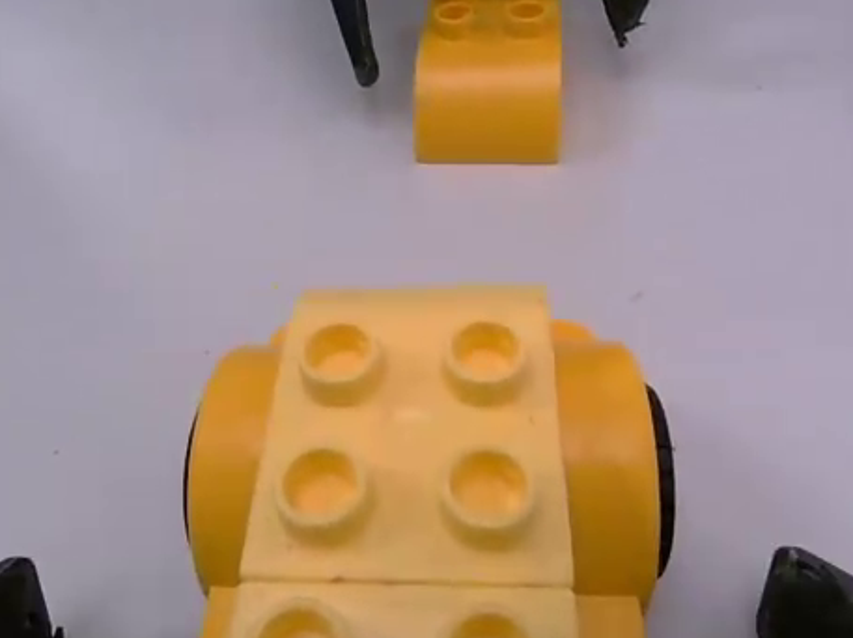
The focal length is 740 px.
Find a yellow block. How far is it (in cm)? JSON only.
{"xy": [491, 49], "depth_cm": 15.9}
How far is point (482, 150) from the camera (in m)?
0.164
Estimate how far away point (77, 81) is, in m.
0.206
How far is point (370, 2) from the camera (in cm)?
21.6
